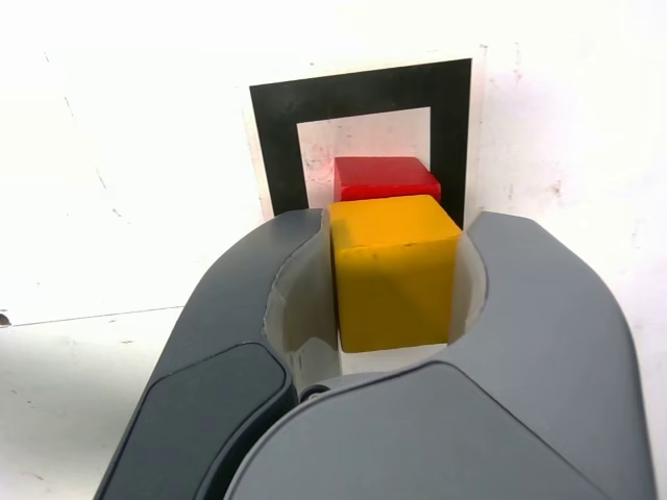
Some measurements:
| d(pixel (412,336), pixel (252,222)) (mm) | 111 |
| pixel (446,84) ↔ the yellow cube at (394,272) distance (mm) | 106 |
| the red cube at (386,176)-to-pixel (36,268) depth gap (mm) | 42 |
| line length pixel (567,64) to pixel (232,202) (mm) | 166 |
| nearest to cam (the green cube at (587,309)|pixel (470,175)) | Not in view. |
